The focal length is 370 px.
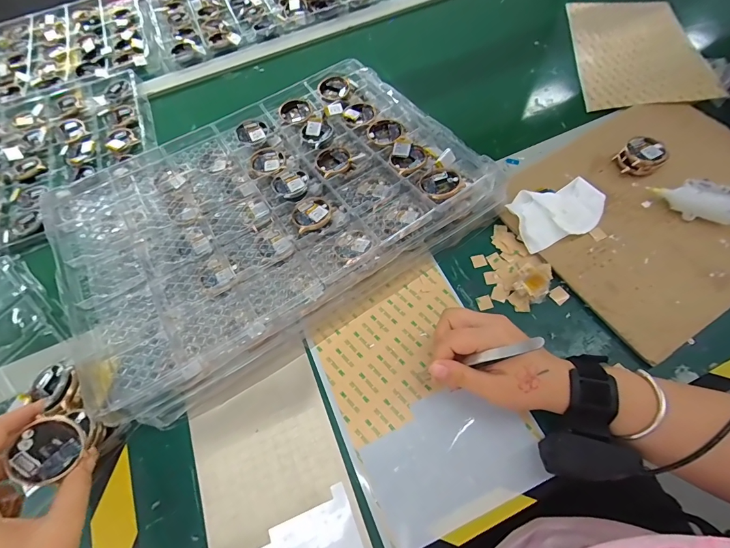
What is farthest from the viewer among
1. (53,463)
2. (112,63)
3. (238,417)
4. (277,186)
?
(112,63)

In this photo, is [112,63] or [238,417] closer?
[238,417]

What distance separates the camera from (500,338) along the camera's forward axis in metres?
0.307

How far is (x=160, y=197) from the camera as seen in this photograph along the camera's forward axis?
45.2 cm

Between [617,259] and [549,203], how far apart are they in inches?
3.72

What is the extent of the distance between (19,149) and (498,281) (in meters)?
0.735

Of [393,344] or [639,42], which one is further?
[639,42]

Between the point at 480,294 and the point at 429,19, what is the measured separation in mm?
641

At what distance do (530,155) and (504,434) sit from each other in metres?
0.380

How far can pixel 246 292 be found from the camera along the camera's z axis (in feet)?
1.199

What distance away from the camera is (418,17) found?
0.751 m

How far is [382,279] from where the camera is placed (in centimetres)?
42.2

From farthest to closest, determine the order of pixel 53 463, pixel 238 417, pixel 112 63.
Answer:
pixel 112 63 > pixel 238 417 > pixel 53 463

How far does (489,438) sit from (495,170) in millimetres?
270

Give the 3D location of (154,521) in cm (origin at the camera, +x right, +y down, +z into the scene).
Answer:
(-18.8, 22.1, 32.8)

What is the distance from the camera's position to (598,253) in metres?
0.403

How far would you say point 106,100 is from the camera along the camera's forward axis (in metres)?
0.612

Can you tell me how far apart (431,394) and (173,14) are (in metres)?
0.851

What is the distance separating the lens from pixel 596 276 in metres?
0.396

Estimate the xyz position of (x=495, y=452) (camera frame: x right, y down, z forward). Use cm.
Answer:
(11.8, 16.0, 33.0)

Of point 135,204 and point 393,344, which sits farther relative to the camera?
point 135,204

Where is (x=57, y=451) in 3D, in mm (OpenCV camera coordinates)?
(-225, 129, 268)

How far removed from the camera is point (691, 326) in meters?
0.366
